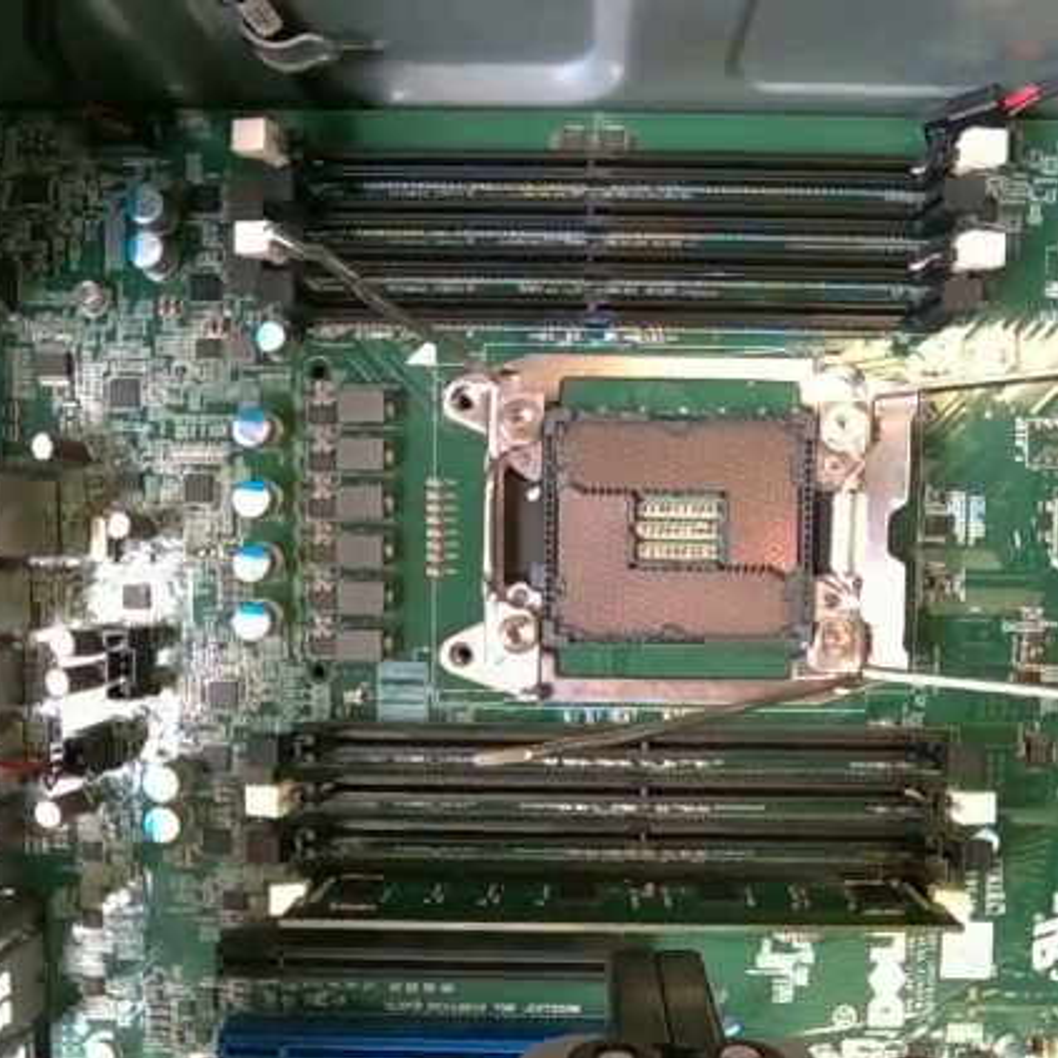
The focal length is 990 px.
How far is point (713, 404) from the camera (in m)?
0.217
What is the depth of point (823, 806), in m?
0.220
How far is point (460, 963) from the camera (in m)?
0.218
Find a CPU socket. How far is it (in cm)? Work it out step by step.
Pixel: (675, 517)
Edge pixels: (485, 526), (886, 534)
Size in the image = sqrt((886 - 485)^2 + (534 - 526)^2) = 401 px
Physical size ≈ 8.6 cm
Depth = focal length * physical size / size in the image = 990 * 8.6 / 401 = 21.2 cm
